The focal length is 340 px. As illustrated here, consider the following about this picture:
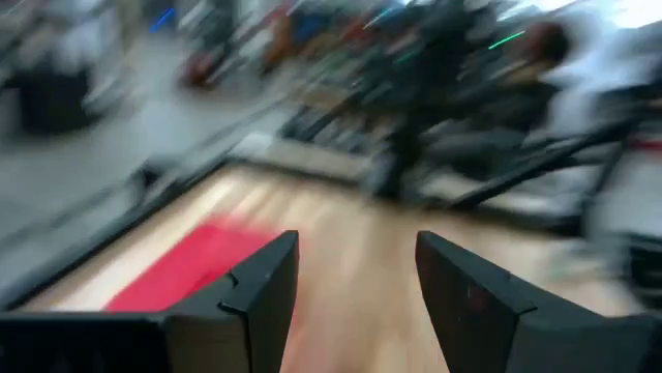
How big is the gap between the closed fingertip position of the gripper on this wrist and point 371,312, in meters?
0.327

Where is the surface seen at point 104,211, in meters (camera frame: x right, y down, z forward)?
(-1.338, 0.133, 1.946)

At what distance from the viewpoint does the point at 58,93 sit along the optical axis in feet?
8.926

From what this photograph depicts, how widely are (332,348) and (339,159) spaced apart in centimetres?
51.8

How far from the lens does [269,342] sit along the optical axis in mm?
73

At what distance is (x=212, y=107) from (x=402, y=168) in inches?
154.61

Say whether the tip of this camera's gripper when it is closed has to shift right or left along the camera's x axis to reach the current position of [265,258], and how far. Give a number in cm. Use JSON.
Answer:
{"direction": "left", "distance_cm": 2.7}

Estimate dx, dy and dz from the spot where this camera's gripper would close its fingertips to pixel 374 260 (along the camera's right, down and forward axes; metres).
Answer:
(0.052, 0.087, 0.390)

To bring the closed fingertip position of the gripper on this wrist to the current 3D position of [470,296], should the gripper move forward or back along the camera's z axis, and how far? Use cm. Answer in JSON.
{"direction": "back", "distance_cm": 3.7}

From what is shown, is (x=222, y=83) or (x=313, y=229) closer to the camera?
(x=313, y=229)

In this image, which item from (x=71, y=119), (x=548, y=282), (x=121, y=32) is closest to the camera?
(x=548, y=282)

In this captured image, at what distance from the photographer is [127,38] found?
373.8cm

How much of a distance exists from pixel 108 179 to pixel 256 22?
8.250 feet

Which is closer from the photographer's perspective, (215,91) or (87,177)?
(87,177)

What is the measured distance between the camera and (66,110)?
2817mm

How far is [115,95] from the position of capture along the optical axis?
3620 millimetres

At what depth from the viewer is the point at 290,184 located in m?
0.686

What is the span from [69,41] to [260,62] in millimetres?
1855

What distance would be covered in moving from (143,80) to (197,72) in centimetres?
62.4

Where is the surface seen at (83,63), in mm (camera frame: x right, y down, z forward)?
(-2184, -1094, 2892)

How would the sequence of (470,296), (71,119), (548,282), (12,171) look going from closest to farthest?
(470,296), (548,282), (12,171), (71,119)

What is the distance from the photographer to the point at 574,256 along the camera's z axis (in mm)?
593

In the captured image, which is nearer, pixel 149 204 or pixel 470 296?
pixel 470 296

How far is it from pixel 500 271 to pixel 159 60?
15.814 feet

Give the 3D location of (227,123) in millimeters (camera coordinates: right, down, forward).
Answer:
(-1164, -714, 3663)

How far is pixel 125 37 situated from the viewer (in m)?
3.713

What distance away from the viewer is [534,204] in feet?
2.372
